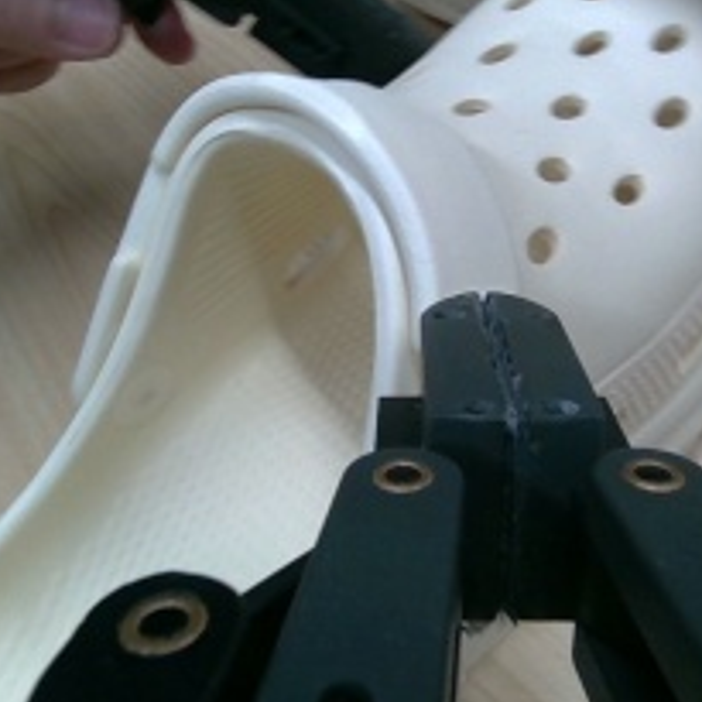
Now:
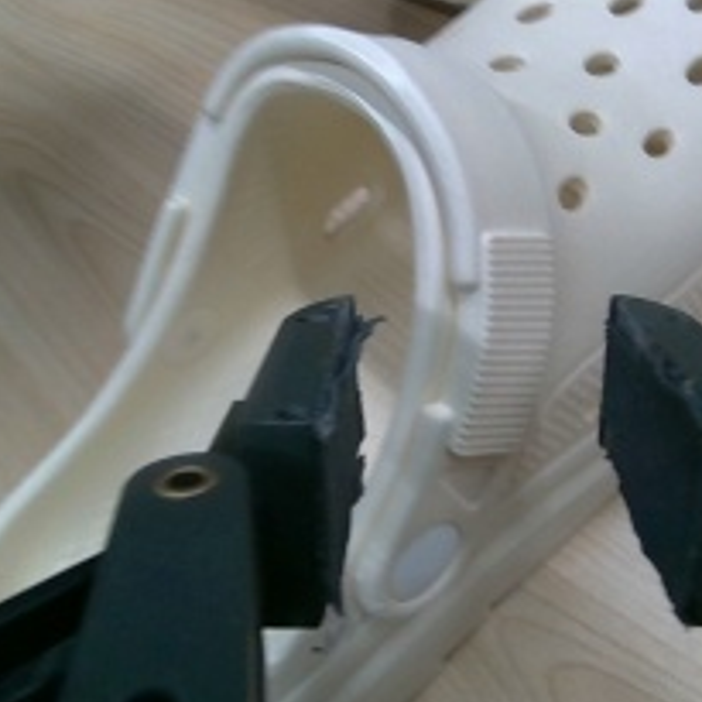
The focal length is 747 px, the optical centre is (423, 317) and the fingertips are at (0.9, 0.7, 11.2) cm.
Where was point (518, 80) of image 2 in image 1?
[484, 124]
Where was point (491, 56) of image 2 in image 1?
[455, 100]
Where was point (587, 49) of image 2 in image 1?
[553, 91]
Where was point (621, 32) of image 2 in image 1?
[587, 74]
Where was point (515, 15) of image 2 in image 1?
[479, 56]
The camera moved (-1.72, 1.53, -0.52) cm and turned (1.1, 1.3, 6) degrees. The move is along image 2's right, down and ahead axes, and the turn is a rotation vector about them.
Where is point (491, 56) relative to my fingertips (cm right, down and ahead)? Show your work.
Same point in image 1: (455, 100)
Lens distortion: small
Without the rotation = (455, 100) rotated by (-1.1, -1.3, -6) degrees = (416, 114)
Shift in x = 416 − 491 = -75 px
Pixels from centre = 416 − 423 = -7 px
Depth = (focal length × move right − pixels from centre × move ahead) / shift = (747 × (-1.72) − (-7) × (-0.52)) / (-75) = (-1284.84 − 3.64) / (-75) = -1288.48 / (-75) = 17.2 cm
Right of the camera = (x − centre x) × depth / focal length = (491 − 423) × 17.2 / 747 = 1.6 cm
Down from the camera = (y − centre y) × depth / focal length = (56 − 317) × 17.2 / 747 = -6.0 cm
From the fingertips = (right, down, depth) − fingertips = (1.6, -6.0, 17.2) − (0.9, 0.7, 11.2) = (0.7, -6.7, 6.0) cm
Would closing now pinch that exact spot? no
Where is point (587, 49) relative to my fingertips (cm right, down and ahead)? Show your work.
Same point in image 1: (553, 91)
Lens distortion: small
Without the rotation = (553, 91) rotated by (-1.1, -1.3, -6) degrees = (512, 96)
Shift in x = 512 − 587 = -75 px
Pixels from centre = 512 − 423 = 89 px
Depth = (focal length × move right − pixels from centre × move ahead) / shift = (747 × (-1.72) − 89 × (-0.52)) / (-75) = (-1284.84 − (-46.28)) / (-75) = -1238.56 / (-75) = 16.5 cm
Right of the camera = (x − centre x) × depth / focal length = (587 − 423) × 16.5 / 747 = 3.6 cm
Down from the camera = (y − centre y) × depth / focal length = (49 − 317) × 16.5 / 747 = -5.9 cm
From the fingertips = (right, down, depth) − fingertips = (3.6, -5.9, 16.5) − (0.9, 0.7, 11.2) = (2.7, -6.6, 5.3) cm
Would closing now pinch that exact spot? no
